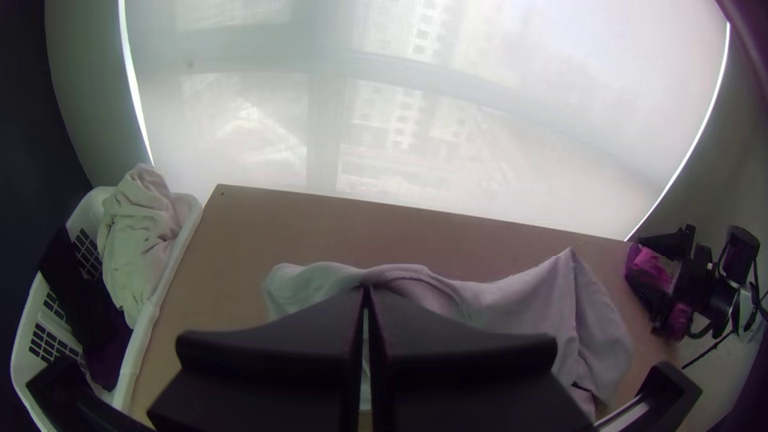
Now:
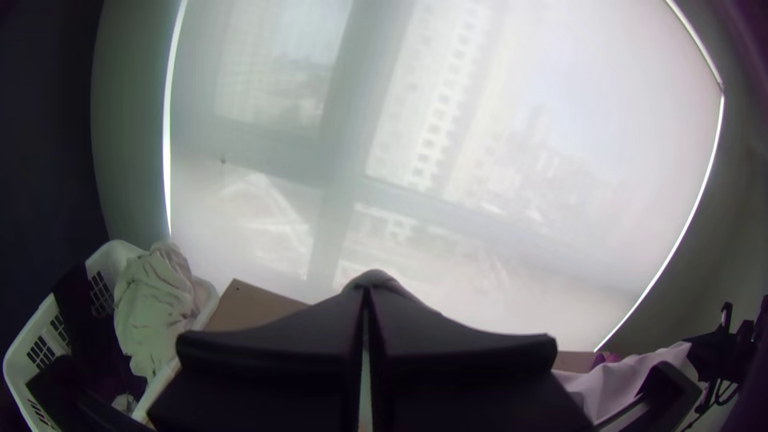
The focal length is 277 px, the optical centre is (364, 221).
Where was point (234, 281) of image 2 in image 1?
[218, 186]
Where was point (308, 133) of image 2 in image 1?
[280, 14]
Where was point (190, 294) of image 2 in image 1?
[168, 212]
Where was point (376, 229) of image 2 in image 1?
[373, 106]
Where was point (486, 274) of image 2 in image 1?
[503, 152]
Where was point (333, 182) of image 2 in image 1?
[316, 61]
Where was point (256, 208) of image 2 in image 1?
[235, 110]
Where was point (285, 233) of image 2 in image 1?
[271, 130]
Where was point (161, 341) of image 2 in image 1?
[139, 273]
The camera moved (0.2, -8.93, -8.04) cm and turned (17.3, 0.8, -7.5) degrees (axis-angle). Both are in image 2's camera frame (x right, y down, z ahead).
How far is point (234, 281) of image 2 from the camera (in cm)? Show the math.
Match in image 1: (218, 186)
Lens distortion: too large to triangulate
Estimated depth ≈ 56.5 cm
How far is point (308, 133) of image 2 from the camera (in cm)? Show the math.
Match in image 1: (280, 14)
Lens distortion: too large to triangulate
Estimated depth ≈ 61.4 cm
